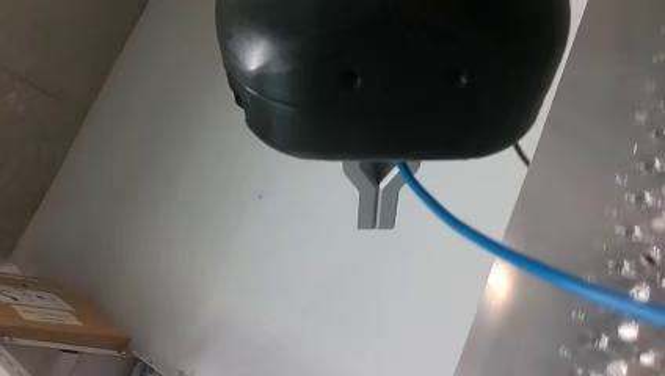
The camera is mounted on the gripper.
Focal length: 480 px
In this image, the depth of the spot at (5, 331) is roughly one hundred six centimetres.
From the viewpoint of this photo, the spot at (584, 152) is twenty-eight centimetres away.
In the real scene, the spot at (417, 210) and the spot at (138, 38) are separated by one hundred sixty centimetres, point to point.
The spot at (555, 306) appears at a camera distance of twenty-five centimetres.
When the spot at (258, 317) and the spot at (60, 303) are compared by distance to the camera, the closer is the spot at (258, 317).
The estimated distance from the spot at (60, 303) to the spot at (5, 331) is thirty-three centimetres.
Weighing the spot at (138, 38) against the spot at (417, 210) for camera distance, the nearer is the spot at (417, 210).
